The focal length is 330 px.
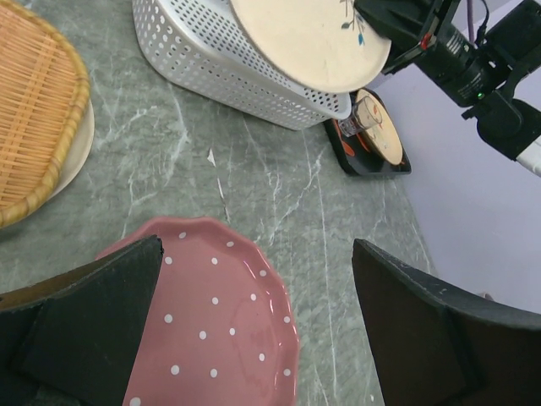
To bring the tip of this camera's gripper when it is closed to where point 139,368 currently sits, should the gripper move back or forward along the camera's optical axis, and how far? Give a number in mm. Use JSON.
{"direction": "forward", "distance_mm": 68}

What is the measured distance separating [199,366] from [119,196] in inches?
6.45

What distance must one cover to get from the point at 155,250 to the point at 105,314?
4.4 centimetres

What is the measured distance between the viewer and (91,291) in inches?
3.61

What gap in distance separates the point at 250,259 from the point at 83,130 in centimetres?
18.6

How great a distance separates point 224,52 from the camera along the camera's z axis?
13.80 inches

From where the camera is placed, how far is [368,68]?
0.35m

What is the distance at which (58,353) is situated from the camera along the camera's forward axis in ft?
0.26

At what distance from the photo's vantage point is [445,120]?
81.1cm

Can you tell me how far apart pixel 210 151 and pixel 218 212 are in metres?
0.08

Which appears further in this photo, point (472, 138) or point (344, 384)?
point (472, 138)

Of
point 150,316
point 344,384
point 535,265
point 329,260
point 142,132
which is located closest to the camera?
point 150,316

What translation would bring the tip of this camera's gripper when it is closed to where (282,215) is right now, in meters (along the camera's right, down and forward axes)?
(0.024, -0.004, 0.307)

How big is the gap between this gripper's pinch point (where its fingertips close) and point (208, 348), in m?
0.15

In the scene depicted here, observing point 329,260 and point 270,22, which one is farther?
point 329,260

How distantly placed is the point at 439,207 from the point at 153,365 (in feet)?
2.60

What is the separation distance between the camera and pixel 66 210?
266mm

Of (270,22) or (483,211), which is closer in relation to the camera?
(270,22)

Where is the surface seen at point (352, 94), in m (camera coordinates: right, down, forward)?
(0.191, -0.256, 0.763)

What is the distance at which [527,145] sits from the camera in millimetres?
380

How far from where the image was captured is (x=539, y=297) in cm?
69.9

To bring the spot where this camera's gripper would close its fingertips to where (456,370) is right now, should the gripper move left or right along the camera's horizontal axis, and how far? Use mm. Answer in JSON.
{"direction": "right", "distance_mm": 43}

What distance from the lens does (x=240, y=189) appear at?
1.369 ft

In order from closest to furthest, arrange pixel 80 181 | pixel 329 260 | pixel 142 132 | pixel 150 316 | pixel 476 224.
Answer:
pixel 150 316 → pixel 80 181 → pixel 142 132 → pixel 329 260 → pixel 476 224

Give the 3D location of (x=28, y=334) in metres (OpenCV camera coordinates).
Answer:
(-0.050, 0.027, 0.068)

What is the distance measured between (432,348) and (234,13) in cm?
29.2

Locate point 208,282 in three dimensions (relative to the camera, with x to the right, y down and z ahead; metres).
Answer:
(-0.051, 0.065, 0.278)
